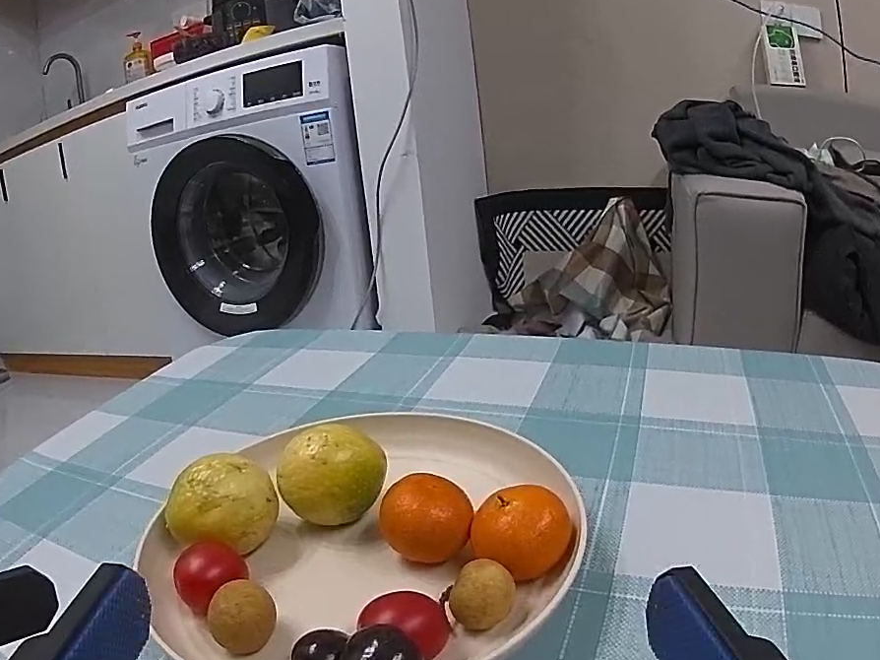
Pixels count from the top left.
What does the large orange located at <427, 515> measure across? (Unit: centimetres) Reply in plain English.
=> Side to side, the width of the large orange located at <427, 515> is about 4cm.
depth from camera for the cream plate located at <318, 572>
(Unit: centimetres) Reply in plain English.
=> From the viewpoint of this photo, the cream plate located at <318, 572> is 26cm away.
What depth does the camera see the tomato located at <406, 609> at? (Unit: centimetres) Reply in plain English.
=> Looking through the camera, the tomato located at <406, 609> is about 20cm away.
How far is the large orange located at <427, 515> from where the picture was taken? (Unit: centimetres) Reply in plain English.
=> The depth of the large orange located at <427, 515> is 24cm.
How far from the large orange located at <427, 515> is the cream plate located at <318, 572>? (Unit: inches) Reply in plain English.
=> A string stretched from the cream plate located at <318, 572> to the large orange located at <427, 515> would measure 2in.
